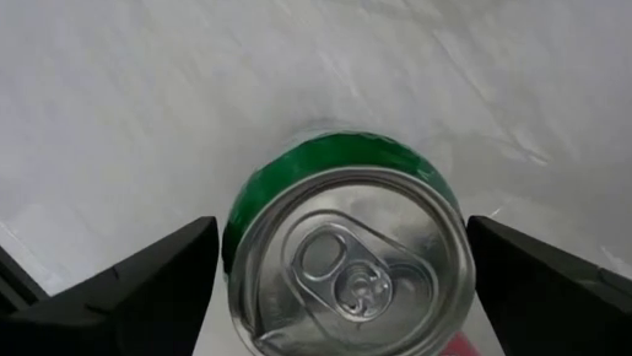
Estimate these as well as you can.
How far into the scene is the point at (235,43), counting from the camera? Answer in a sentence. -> I'd estimate 19.9 cm.
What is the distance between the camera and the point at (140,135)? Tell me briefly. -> 20.6 cm, roughly.
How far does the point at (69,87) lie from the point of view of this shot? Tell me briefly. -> Roughly 20.0 cm from the viewpoint.
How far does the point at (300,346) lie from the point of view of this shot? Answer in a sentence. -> Its depth is about 9.8 cm.
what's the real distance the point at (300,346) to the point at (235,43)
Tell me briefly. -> Best guess: 15.4 cm.
